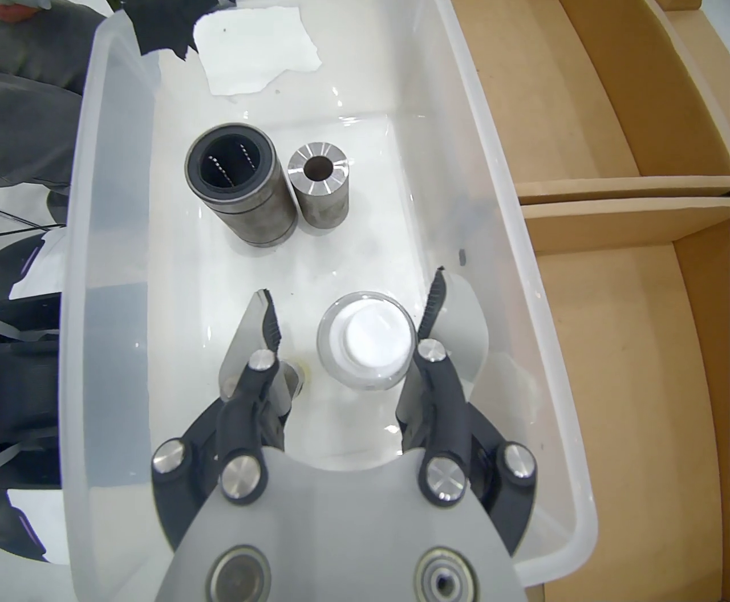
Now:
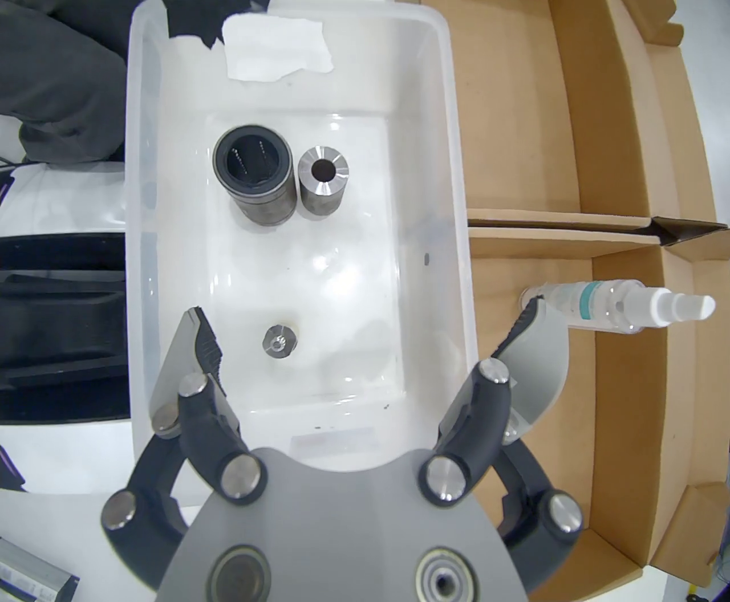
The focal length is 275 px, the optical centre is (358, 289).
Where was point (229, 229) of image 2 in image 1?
[224, 256]
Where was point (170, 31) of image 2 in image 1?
[141, 49]
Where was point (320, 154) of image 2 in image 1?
[312, 151]
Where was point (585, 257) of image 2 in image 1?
[665, 241]
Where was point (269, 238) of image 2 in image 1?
[268, 260]
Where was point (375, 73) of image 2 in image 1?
[369, 62]
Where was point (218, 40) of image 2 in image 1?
[190, 48]
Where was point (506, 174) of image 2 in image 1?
[543, 155]
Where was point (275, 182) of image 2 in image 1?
[258, 182]
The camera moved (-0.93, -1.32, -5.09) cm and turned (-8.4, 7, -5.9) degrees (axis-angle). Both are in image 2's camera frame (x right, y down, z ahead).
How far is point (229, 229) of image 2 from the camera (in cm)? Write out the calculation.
Same point in image 1: (224, 256)
Lens distortion: small
With the camera's turn undone = (224, 256) rotated by (8.4, -7, 5.9) degrees = (181, 193)
Disparity in x = 181 − 229 = -48 px
Pixels from centre = 181 − 358 = -177 px
Depth = (focal length × move right − pixels from centre × move ahead) ÷ disparity = (275 × (-0.93) − (-177) × (-5.09)) ÷ (-48) = (-255.75 − 900.93) ÷ (-48) = -1156.68 ÷ (-48) = 24.1 cm
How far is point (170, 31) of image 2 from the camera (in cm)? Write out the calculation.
Same point in image 1: (141, 49)
Lens distortion: too large to triangulate
Estimated depth ≈ 16.2 cm
